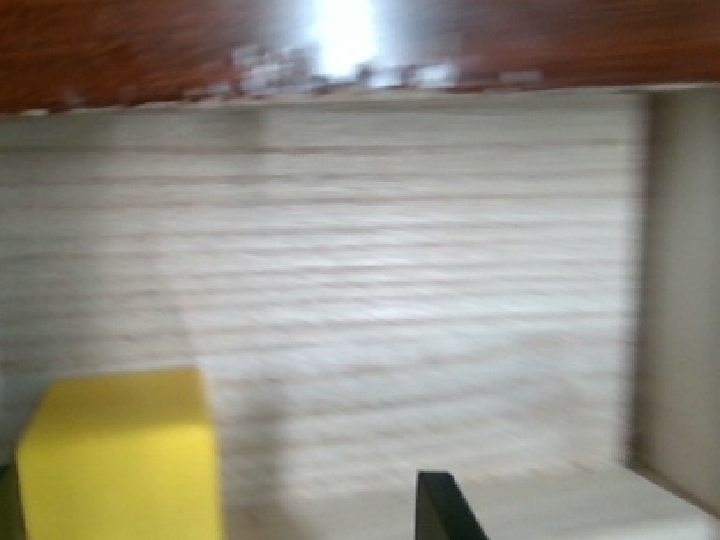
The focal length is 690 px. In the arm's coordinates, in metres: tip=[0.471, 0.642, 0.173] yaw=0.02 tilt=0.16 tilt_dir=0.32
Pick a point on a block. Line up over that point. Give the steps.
Block: at (122, 493)
Where the gripper would land: (220, 481)
Gap right in the picture ≈ -0.024 m
Gap up in the picture ≈ -0.001 m
Picture right, in the arm's axes = (cos(yaw), sin(yaw)) = (cos(0.02), sin(0.02)) = (1.000, 0.020)
Picture up, in the arm's axes = (-sin(yaw), cos(yaw)) = (-0.020, 1.000)
Move = gap right × picture right + gap up × picture up = -0.024 × (1.000, 0.020) + (-0.001) × (-0.020, 1.000) = (-0.024, -0.001) m
Target = tip + move = (0.471, 0.642) + (-0.024, -0.001) = (0.447, 0.641) m
Length of the move = √((-0.024)² + (-0.001)²) = 0.024 m
Lined up to begin with (within 0.02 m)? 0.024 ≥ 0.02, so no
